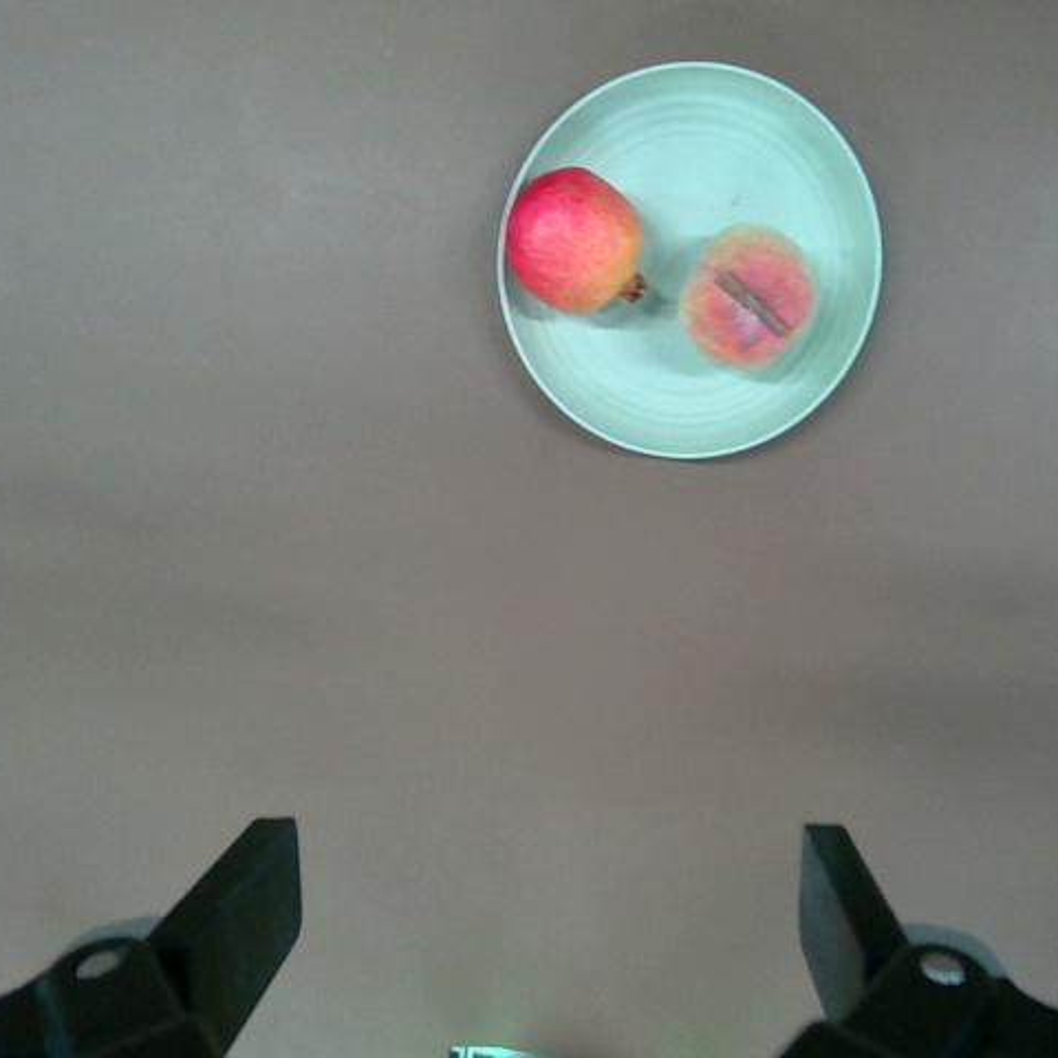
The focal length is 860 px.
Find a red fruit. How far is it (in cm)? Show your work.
Pixel: (571, 225)
Endpoints: (568, 168), (578, 310)
Size in the image = √((578 − 568)² + (310 − 168)²) = 142 px
Physical size ≈ 7.6 cm
Depth = focal length × physical size ÷ size in the image = 860 × 7.6 ÷ 142 = 46.0 cm
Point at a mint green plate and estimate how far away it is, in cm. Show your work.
Pixel: (708, 144)
Endpoints: (689, 62), (689, 457)
Size in the image = 457 − 62 = 395 px
Physical size ≈ 22.8 cm
Depth = focal length × physical size ÷ size in the image = 860 × 22.8 ÷ 395 = 49.6 cm
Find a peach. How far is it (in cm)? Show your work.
Pixel: (748, 296)
Endpoints: (712, 353), (788, 239)
Size in the image = √((788 − 712)² + (353 − 239)²) = 137 px
Physical size ≈ 7.3 cm
Depth = focal length × physical size ÷ size in the image = 860 × 7.3 ÷ 137 = 45.8 cm
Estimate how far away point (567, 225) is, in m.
0.46
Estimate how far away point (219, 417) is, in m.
0.57
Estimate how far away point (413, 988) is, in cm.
66.6
